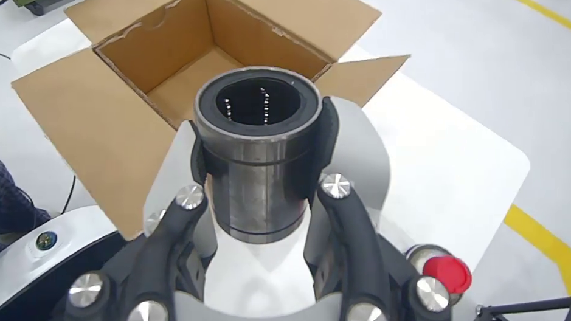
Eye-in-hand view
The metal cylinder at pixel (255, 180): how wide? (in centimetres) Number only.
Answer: 4.1
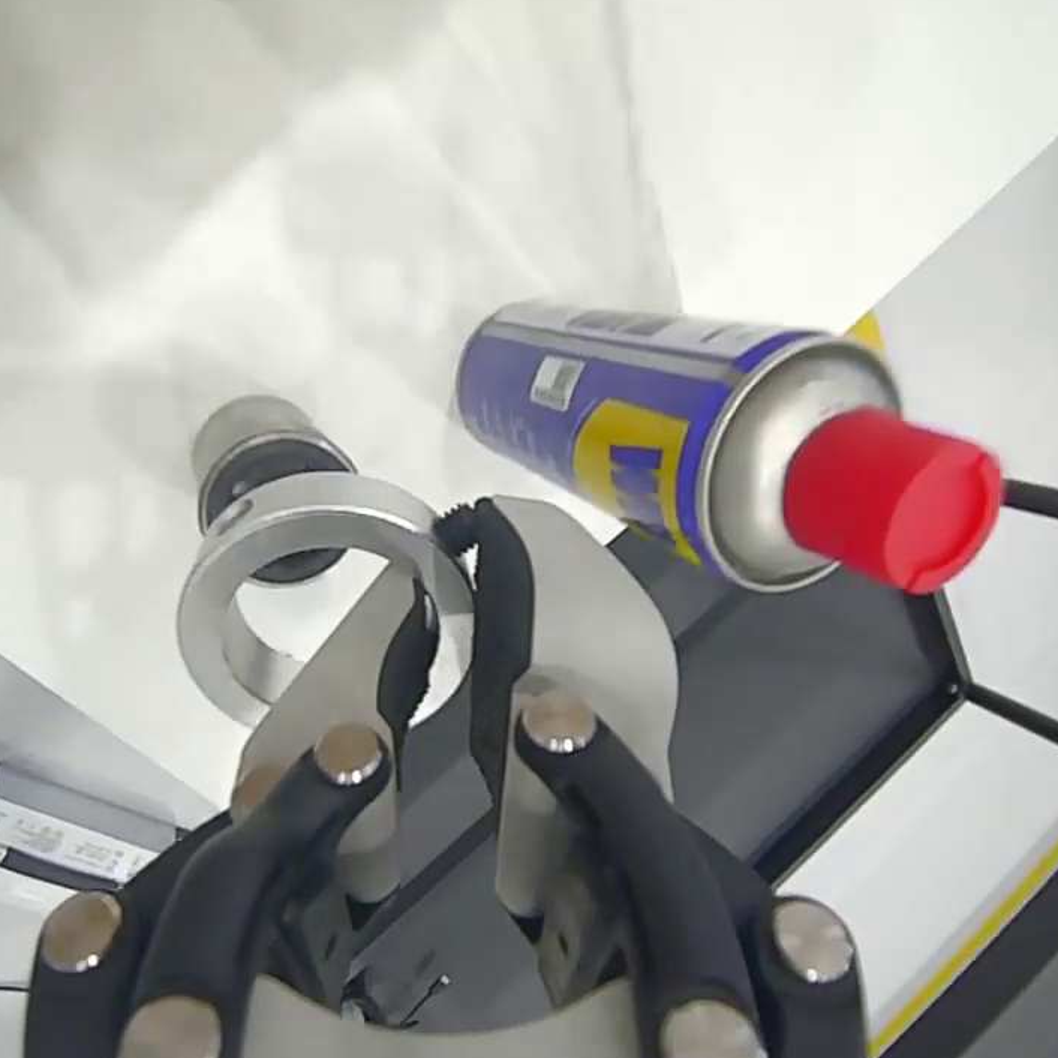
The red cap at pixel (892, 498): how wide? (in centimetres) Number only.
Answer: 4.1
